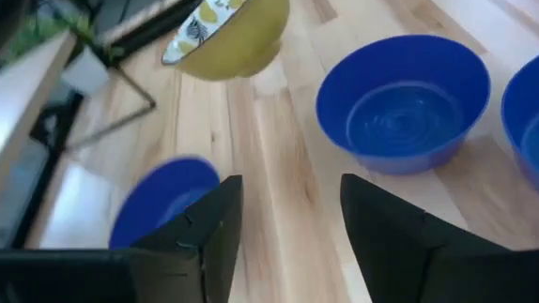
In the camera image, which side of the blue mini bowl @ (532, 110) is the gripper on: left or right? left
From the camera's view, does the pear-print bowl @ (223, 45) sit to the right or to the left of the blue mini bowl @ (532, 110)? left
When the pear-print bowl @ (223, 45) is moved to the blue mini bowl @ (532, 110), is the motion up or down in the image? down
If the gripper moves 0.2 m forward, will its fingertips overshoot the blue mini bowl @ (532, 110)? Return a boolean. true
